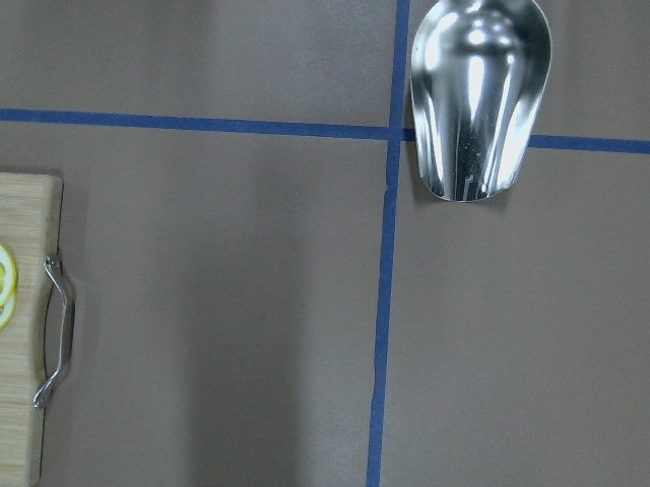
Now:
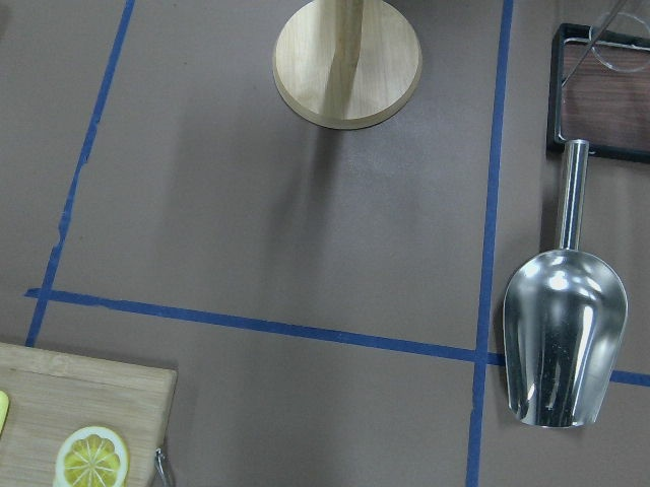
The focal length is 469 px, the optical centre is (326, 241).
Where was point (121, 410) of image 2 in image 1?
[2, 219]
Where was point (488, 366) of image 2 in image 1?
[403, 143]
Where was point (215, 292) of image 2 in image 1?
[94, 89]
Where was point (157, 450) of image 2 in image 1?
[46, 258]
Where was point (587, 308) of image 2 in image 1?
[508, 60]
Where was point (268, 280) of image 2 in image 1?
[151, 70]
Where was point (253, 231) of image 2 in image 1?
[129, 16]
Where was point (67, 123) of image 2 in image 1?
out of view
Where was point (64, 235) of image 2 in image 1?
out of view
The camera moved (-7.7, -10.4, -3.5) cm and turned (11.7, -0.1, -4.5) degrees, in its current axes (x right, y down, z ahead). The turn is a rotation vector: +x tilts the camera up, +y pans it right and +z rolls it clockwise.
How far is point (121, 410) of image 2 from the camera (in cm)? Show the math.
Match in image 1: (2, 219)
Lens distortion: small
Without the rotation = (2, 219) rotated by (-11.7, 0.1, 4.5) degrees = (0, 290)
Parallax in x = 0 - 121 = -121 px
Pixels from centre = 0 - 326 = -326 px
Depth = (focal length * move right - pixels from centre * move ahead) / parallax = (469 * (-7.7) - (-326) * (-3.5)) / (-121) = (-3611.3 - 1141) / (-121) = -4752.3 / (-121) = 39.3 cm
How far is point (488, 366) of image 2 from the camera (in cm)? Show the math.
Match in image 1: (403, 143)
Lens distortion: small
Without the rotation = (403, 143) rotated by (-11.7, 0.1, 4.5) degrees = (406, 246)
Parallax in y = 246 - 366 = -120 px
Pixels from centre = 246 - 241 = 5 px
Depth = (focal length * move down - pixels from centre * move ahead) / parallax = (469 * (-10.4) - 5 * (-3.5)) / (-120) = (-4877.6 - (-17.5)) / (-120) = -4860.1 / (-120) = 40.5 cm
